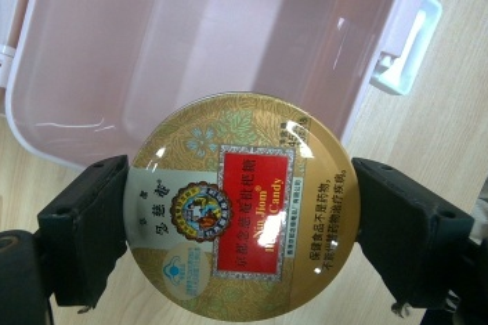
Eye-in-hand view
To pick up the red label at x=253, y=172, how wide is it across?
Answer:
1.5 centimeters
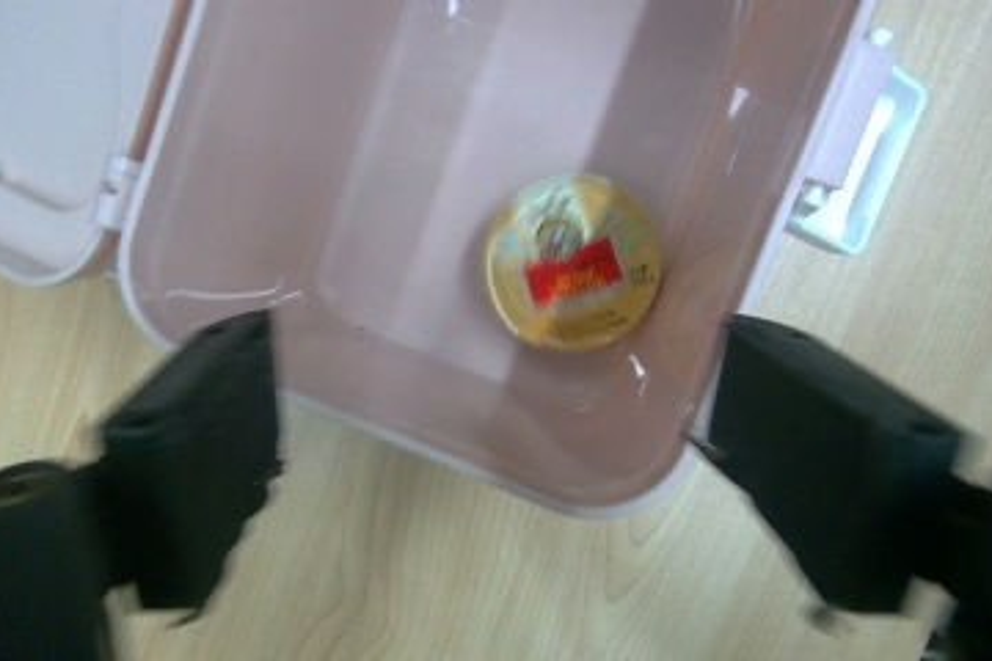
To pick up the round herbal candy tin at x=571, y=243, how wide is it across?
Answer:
7.1 centimeters
